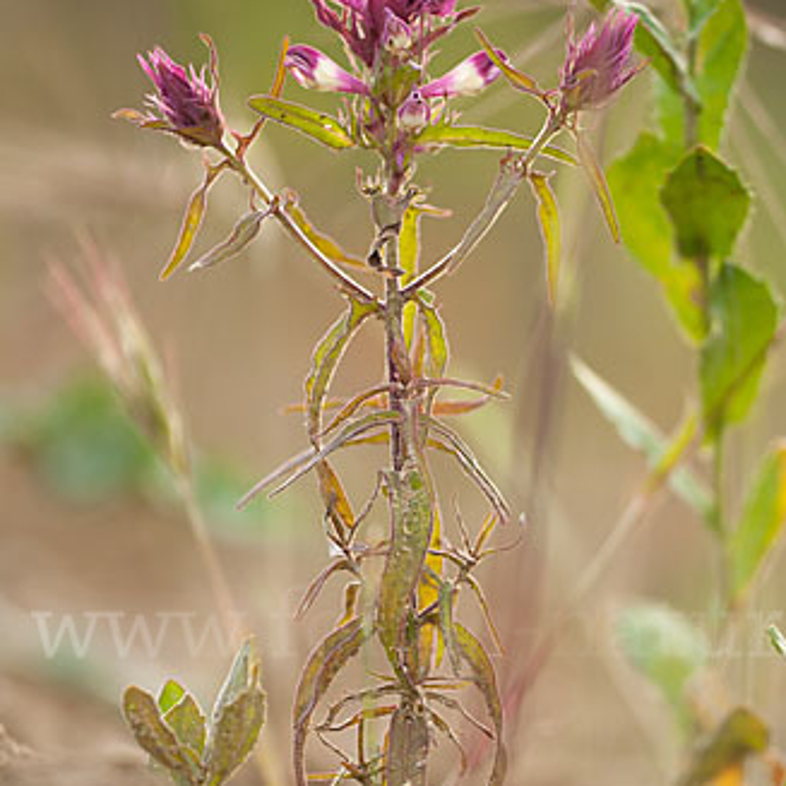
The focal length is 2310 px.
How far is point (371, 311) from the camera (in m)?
0.480
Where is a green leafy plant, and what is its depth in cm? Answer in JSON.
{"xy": [380, 414], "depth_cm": 48.1}
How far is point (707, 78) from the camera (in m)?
0.596
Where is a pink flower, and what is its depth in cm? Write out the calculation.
Location: (181, 99)
Endpoints: (147, 54), (217, 143)
Apparent size = sqrt((217 - 147)^2 + (143 - 54)^2) = 113 px
True size ≈ 2.3 cm
Distance from the camera = focal length * true size / apparent size = 2310 * 2.3 / 113 = 47.0 cm
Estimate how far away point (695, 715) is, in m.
0.665
